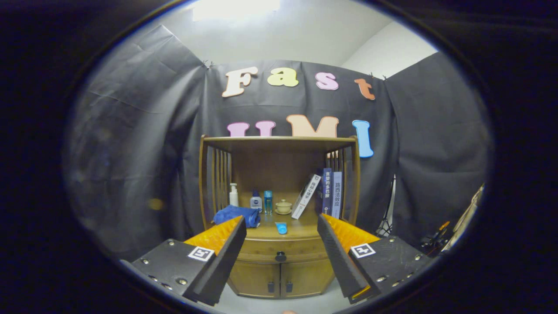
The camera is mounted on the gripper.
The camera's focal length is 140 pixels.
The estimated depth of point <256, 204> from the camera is 0.707 meters.
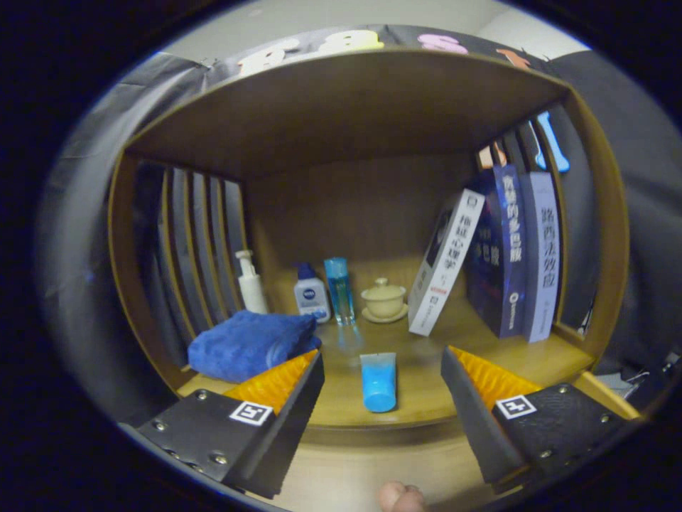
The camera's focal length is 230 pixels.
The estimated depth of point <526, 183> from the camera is 0.203 meters.
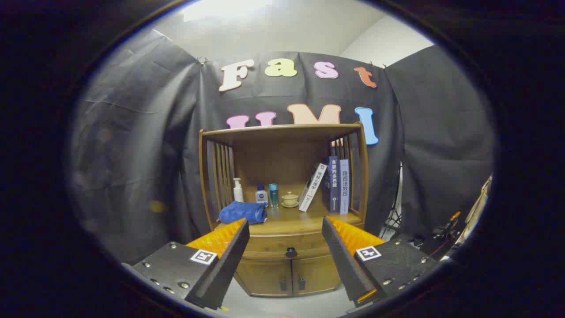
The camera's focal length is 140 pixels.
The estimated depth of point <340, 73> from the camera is 0.889 meters.
